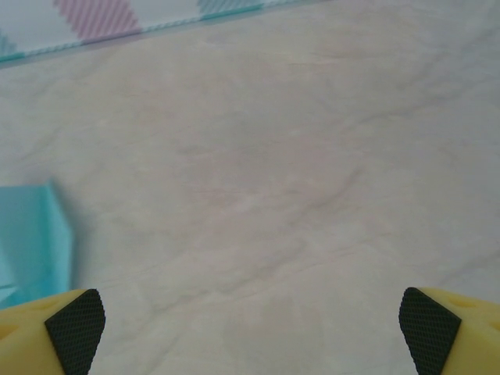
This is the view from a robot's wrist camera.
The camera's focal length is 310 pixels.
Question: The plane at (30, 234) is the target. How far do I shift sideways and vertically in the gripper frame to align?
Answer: Left by 0.217 metres and down by 0.103 metres

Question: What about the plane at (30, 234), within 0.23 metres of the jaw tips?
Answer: No

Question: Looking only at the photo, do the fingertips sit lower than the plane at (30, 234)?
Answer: Yes

